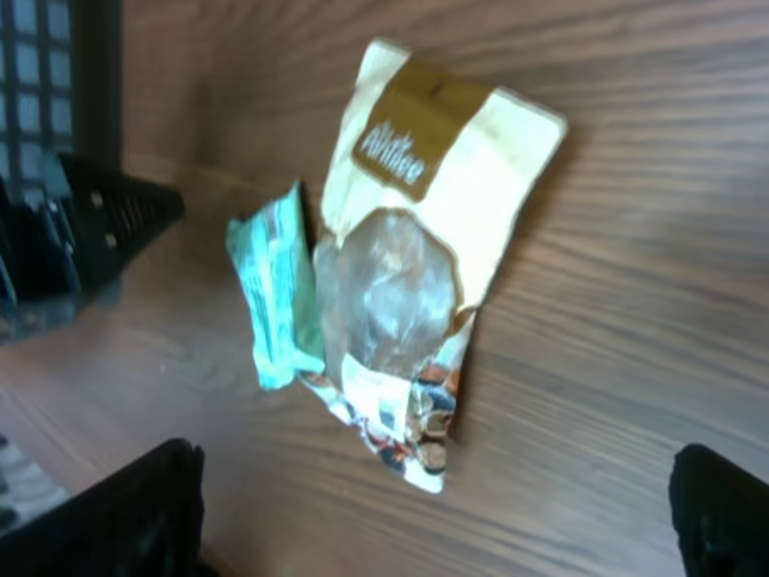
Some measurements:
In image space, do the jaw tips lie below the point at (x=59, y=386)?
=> Yes.
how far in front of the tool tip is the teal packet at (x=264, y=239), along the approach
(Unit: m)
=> About 0.274 m.
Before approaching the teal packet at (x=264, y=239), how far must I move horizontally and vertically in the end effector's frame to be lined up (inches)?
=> Shift 5.0 in to the left and 2.6 in down.
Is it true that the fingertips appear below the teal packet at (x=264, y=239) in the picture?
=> Yes.
